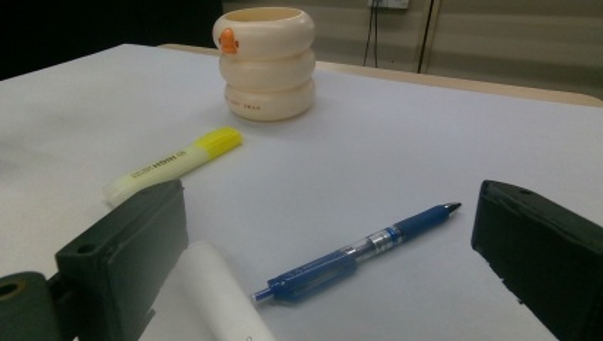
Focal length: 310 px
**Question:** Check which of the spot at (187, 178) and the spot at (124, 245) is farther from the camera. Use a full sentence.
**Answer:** Measured from the camera, the farther of the spot at (187, 178) and the spot at (124, 245) is the spot at (187, 178).

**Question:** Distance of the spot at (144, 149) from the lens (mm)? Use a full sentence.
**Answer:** The distance from the camera to the spot at (144, 149) is 292 mm.

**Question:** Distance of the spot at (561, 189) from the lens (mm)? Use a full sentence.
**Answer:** The camera sees the spot at (561, 189) at a depth of 227 mm.

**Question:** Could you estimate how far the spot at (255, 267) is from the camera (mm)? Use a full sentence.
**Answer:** The range from the camera to the spot at (255, 267) is 181 mm.

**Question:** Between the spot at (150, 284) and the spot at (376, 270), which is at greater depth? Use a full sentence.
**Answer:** Looking at the spot at (150, 284) and the spot at (376, 270), the one further back is the spot at (376, 270).

